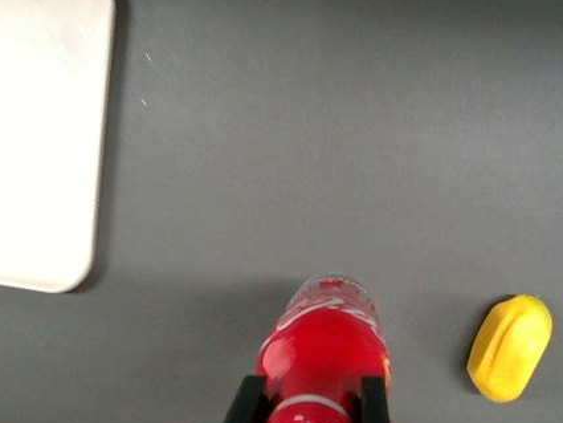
How far is the tray @ <3, 112> away from pixel <220, 100> (cm)?
18.2 centimetres

Which is further into the scene, the coke bottle @ <313, 422> or the tray @ <3, 112>?
the tray

From this vantage point, how far off is pixel <359, 302> (cm)?
20.5 centimetres

Distance from the coke bottle @ <313, 422> to pixel <359, 302> (cm)?
9.0 centimetres

How long would a straight line from pixel <445, 77> to pixel <7, 353> be (cm)?
43.1 centimetres

Pixel <16, 174> is it farther from camera than pixel <445, 77>? (yes/no)
yes

does pixel <7, 353> sit closer to the lens than pixel <531, 212> does
(yes/no)
no

